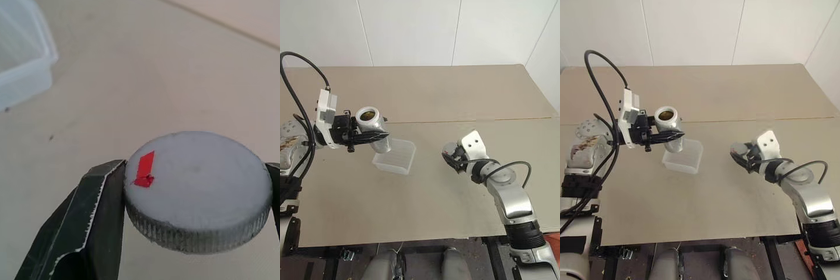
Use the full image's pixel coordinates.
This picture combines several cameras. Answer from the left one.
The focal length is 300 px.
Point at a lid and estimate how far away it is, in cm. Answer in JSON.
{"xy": [197, 188], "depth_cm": 8.7}
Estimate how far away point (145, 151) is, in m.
0.10
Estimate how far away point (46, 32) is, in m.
0.19
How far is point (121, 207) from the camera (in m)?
0.09
